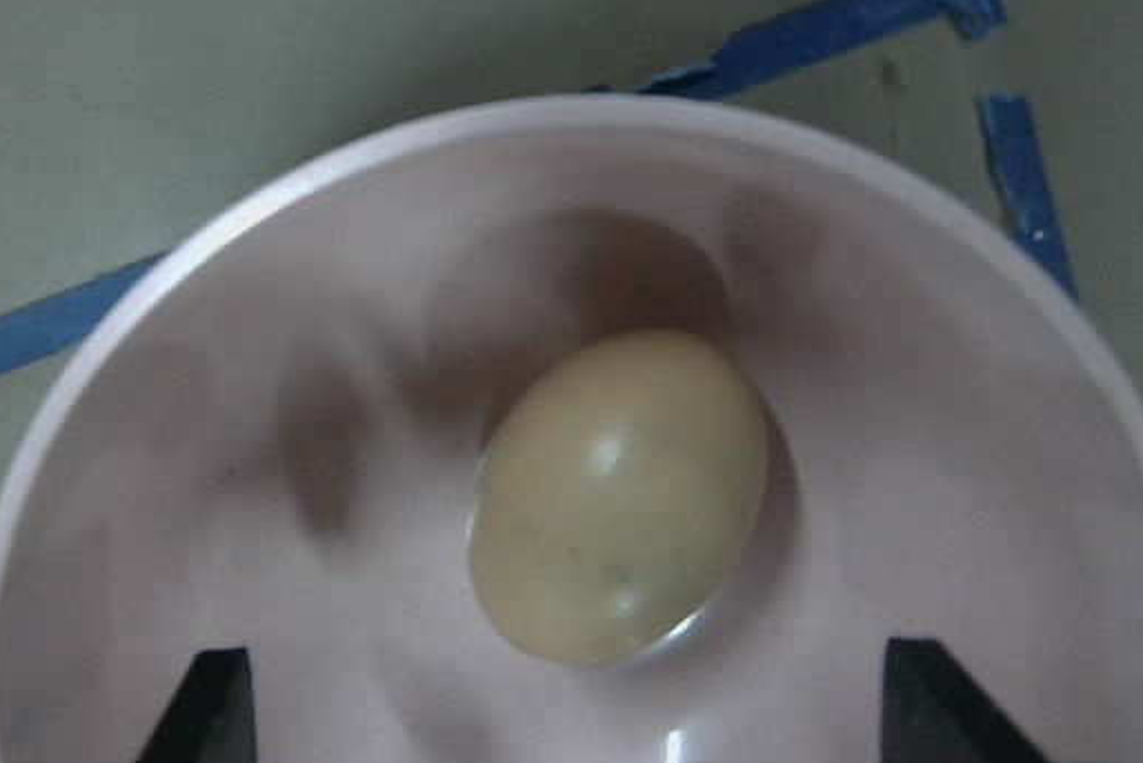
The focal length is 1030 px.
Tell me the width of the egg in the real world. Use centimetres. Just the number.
5.7

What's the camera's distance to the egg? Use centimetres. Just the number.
15.4

